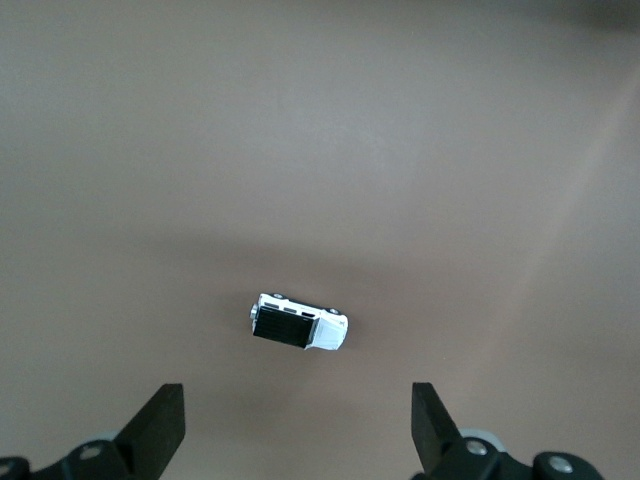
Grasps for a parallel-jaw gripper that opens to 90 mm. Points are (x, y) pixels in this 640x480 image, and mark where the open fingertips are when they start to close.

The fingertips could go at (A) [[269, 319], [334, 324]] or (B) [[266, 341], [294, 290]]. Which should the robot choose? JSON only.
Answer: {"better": "B", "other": "too_narrow"}

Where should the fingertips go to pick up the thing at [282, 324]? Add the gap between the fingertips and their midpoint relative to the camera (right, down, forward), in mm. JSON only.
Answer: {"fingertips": [[288, 347], [302, 292]], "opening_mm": 81, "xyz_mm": [-38, 105, 532]}

